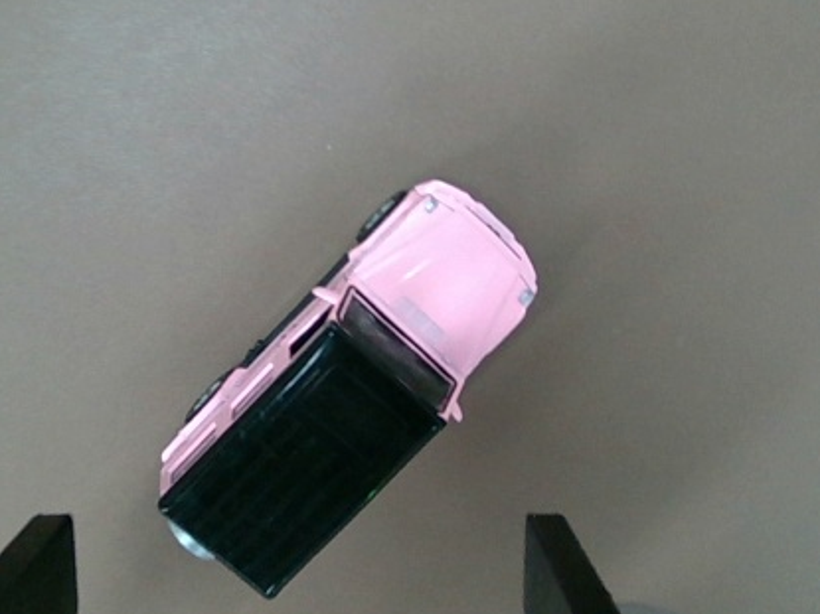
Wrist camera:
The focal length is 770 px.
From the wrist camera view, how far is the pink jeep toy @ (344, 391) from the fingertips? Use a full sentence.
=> From the end effector fingertips to the pink jeep toy @ (344, 391) it is 4.4 centimeters.
